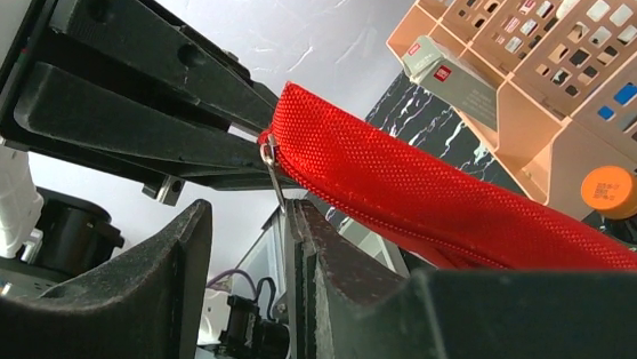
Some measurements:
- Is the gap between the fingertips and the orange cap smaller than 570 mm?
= yes
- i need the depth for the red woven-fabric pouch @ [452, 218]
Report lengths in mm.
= 128
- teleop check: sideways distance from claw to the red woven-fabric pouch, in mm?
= right by 59
